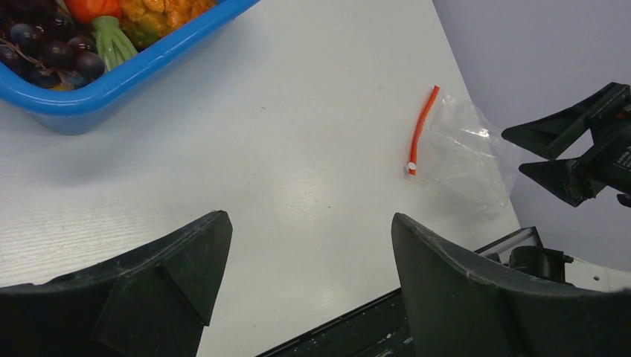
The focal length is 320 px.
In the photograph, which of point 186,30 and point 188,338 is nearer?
point 188,338

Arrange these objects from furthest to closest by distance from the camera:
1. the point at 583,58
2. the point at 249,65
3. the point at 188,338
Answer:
1. the point at 583,58
2. the point at 249,65
3. the point at 188,338

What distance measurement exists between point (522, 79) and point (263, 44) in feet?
2.066

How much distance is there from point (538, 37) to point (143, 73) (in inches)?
32.49

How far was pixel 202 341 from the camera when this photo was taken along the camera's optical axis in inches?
12.96

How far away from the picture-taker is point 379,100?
1.974 feet

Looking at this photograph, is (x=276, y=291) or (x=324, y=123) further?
(x=324, y=123)

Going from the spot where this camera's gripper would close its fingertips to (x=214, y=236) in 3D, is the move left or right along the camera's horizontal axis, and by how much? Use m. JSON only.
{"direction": "left", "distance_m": 0.038}

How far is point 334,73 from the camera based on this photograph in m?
0.556

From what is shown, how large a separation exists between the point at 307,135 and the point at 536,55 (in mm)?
611

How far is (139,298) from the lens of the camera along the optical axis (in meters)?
0.077

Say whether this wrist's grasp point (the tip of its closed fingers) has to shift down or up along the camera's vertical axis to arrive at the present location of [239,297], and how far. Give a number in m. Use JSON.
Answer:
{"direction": "down", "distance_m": 0.113}

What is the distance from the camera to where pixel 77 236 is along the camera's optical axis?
299 millimetres

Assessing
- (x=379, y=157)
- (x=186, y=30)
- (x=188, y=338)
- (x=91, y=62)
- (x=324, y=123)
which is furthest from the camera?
(x=379, y=157)

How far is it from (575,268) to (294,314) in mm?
410

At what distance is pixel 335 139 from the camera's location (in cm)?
51.2

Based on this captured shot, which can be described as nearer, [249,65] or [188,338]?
[188,338]

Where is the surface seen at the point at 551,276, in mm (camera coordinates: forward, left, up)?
(463, -336, -136)

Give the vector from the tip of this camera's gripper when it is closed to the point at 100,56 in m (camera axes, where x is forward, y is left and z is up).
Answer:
(0.129, 0.187, 0.127)

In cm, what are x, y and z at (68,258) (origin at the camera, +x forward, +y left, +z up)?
(29.2, 23.0, -7.0)

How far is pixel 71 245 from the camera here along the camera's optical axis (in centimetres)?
29.5

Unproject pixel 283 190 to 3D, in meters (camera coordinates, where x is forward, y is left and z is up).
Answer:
(0.433, 0.049, -0.011)

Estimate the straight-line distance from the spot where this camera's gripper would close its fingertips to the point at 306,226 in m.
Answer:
0.291

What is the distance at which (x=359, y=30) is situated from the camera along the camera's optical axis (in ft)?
2.078

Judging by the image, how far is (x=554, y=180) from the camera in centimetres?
42.3

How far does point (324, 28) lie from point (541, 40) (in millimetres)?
511

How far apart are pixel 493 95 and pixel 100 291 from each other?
3.041 ft
